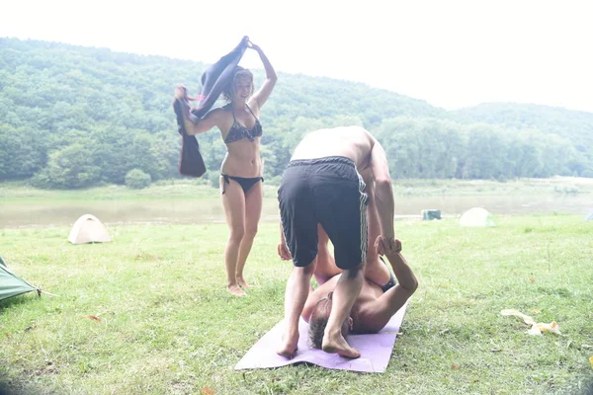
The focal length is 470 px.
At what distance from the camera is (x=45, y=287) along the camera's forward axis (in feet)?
14.5

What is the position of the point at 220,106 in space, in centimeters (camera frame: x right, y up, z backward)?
(-67, 81, -418)

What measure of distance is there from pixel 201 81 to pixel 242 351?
8.10 feet

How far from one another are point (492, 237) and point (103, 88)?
831 inches

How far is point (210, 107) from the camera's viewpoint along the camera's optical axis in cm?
399

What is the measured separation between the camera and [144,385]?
7.38ft

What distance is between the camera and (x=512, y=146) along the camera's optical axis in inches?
1603

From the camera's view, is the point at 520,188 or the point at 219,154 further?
the point at 520,188

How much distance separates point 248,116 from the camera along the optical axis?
4262mm

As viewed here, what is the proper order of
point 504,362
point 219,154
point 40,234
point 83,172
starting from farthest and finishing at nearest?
point 83,172 → point 219,154 → point 40,234 → point 504,362

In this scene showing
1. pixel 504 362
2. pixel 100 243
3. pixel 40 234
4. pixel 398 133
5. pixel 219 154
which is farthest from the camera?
pixel 398 133

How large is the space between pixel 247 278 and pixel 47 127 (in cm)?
2088

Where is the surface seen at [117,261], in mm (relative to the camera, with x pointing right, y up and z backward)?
(-2313, -822, -6109)

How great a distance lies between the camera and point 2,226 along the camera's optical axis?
14141mm

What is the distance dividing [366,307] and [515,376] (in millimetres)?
935

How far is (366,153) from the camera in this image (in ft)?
9.32

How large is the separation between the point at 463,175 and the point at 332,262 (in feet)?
124

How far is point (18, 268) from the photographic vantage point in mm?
5590

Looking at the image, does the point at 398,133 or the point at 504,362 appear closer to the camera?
the point at 504,362

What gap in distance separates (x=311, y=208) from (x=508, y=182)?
128ft

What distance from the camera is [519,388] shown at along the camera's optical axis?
2064 millimetres

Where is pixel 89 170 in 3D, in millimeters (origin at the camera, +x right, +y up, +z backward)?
(-10472, 1375, -23969)

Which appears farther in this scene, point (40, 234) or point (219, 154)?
point (219, 154)
